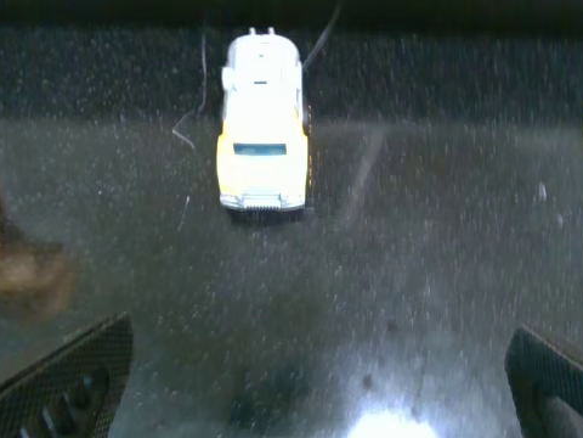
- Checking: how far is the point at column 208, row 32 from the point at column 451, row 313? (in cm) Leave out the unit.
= 30.2
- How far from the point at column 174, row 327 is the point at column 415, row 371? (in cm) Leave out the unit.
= 15.0
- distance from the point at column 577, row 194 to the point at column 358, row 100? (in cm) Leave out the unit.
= 18.2
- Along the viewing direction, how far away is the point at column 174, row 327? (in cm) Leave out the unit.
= 24.4
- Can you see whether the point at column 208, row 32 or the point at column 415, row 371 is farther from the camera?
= point at column 208, row 32
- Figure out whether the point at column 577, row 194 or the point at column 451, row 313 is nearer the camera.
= point at column 451, row 313
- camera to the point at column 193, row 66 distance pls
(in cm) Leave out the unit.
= 33.1
